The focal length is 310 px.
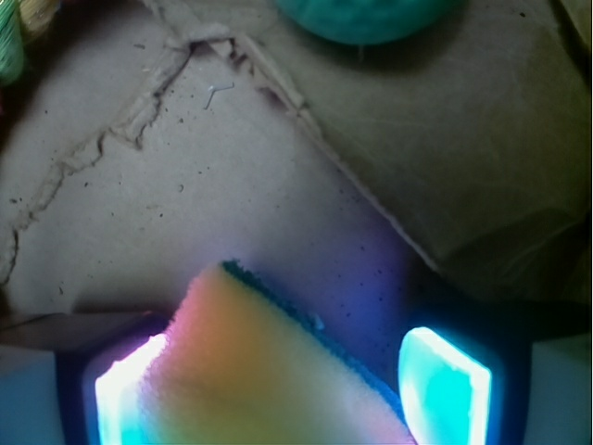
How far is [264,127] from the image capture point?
0.212 feet

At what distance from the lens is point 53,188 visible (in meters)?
0.065

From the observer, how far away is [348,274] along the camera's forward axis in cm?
6.8

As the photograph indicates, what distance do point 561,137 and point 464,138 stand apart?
24 mm

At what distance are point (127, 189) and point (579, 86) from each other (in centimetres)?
10.6

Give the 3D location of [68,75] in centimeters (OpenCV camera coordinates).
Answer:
(-4.7, -3.3, 6.3)

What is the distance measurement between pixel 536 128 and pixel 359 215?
0.043 meters

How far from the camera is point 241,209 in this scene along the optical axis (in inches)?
2.64

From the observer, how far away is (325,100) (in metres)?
0.062

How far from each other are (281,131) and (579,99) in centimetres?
6.9

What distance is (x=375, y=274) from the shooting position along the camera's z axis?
6.8 cm

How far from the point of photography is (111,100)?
0.207 ft

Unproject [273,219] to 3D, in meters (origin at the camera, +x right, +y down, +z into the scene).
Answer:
(-0.002, -0.002, 0.067)

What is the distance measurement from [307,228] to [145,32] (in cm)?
5.4

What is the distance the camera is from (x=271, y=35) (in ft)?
0.198

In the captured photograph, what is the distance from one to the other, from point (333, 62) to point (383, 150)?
21 millimetres

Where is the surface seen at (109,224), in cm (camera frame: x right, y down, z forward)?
(-3.8, 0.0, 6.7)

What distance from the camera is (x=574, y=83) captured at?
6.1 centimetres
